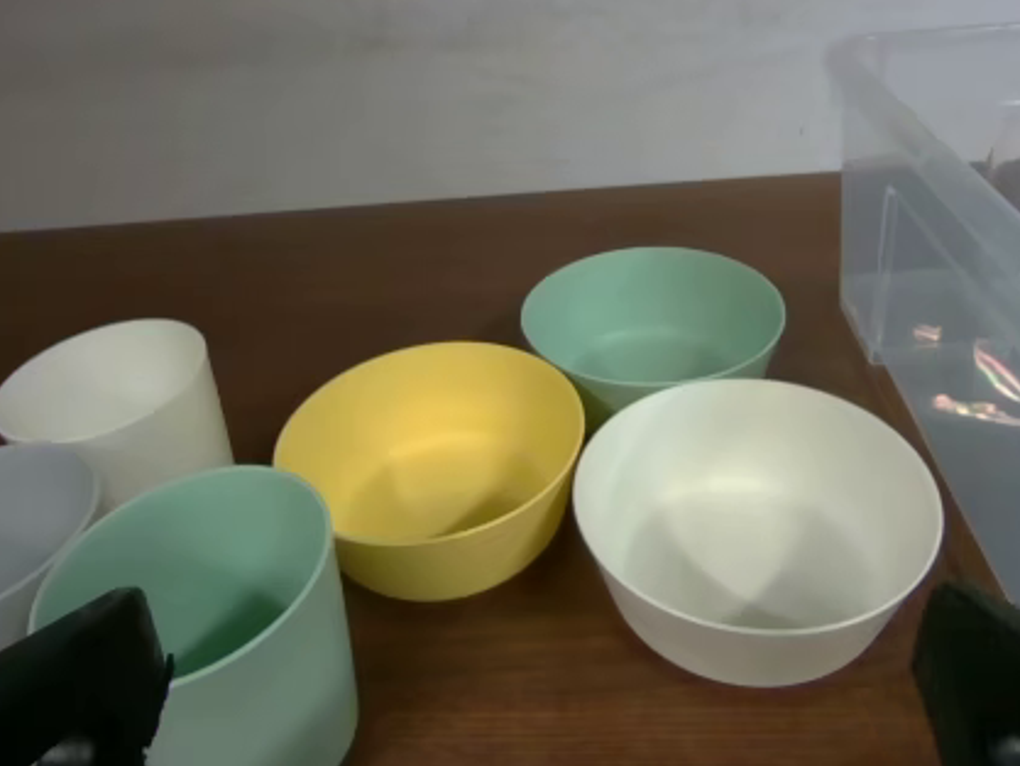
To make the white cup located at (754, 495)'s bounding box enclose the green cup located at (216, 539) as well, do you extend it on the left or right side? left
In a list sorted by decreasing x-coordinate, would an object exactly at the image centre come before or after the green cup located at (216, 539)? before
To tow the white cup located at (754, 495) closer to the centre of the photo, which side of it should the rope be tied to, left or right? left
